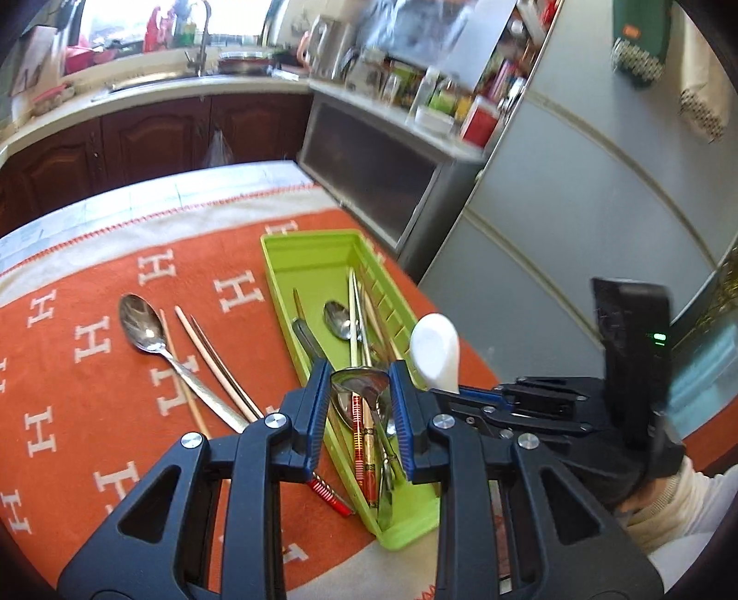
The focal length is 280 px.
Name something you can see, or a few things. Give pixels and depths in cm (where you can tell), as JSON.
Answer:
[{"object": "metal spoon", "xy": [361, 380]}, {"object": "green utensil tray", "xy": [318, 249], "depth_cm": 33.6}, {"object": "grey fridge", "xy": [577, 222], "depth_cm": 44.1}]

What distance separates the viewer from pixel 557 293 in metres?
0.516

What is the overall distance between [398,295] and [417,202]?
51.9 centimetres

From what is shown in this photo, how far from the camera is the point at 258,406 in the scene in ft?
0.718

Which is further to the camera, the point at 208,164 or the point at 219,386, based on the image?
the point at 208,164

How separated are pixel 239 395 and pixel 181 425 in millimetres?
61

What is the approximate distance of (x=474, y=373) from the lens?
30.9cm

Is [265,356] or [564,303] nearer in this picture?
[265,356]

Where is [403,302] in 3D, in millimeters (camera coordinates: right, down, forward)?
(42, 11, 276)

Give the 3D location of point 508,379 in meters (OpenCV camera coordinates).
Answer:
(0.396, 0.239, 0.660)

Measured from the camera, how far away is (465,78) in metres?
0.700

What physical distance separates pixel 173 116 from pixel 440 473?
1.000 metres

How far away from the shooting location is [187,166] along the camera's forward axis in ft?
2.528

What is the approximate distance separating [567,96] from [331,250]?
0.568 metres

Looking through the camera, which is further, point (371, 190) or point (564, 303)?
point (371, 190)

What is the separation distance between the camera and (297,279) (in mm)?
327

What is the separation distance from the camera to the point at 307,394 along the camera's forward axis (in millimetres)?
96

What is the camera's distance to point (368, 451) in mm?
200
